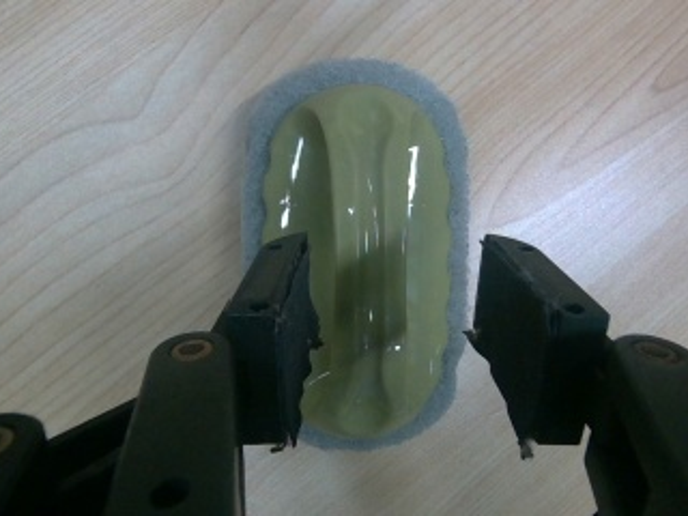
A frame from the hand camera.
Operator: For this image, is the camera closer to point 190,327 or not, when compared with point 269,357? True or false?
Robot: false
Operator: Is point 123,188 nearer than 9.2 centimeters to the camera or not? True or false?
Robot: false
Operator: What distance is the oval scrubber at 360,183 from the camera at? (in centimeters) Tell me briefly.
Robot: The camera is 12 centimeters from the oval scrubber at 360,183.
